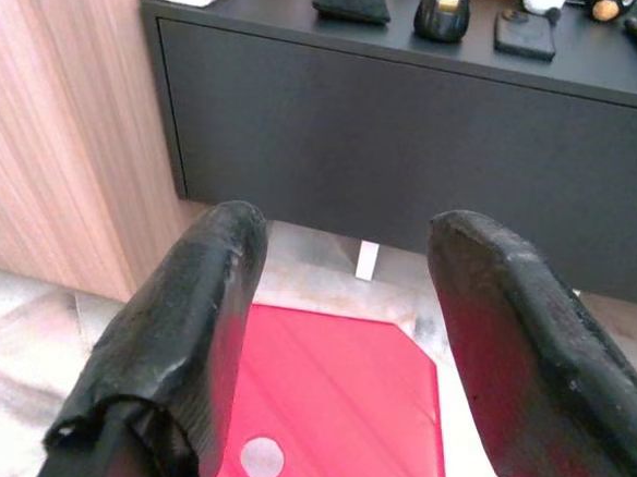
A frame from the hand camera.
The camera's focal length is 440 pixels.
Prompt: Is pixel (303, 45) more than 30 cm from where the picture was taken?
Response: Yep.

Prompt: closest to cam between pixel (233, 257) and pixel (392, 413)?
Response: Pixel (233, 257).

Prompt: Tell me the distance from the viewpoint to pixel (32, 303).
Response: 89.2 cm.

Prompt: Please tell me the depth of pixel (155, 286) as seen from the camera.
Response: 6.4 cm.

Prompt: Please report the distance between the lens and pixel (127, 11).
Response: 55.9 cm.

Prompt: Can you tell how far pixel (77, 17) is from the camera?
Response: 48.7 cm.

